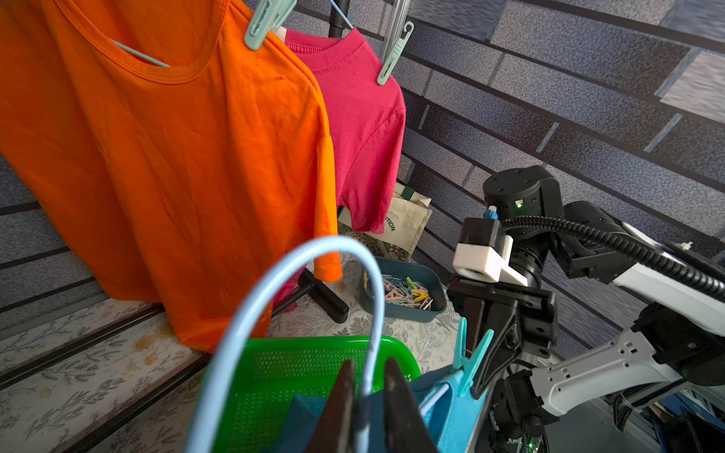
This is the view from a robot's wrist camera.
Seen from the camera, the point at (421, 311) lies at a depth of 0.683 m.
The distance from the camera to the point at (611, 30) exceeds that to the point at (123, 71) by 0.261 m.
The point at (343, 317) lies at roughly 0.626 m from the camera.
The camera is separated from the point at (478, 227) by 0.222 m.
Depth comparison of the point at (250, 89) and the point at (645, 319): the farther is the point at (645, 319).
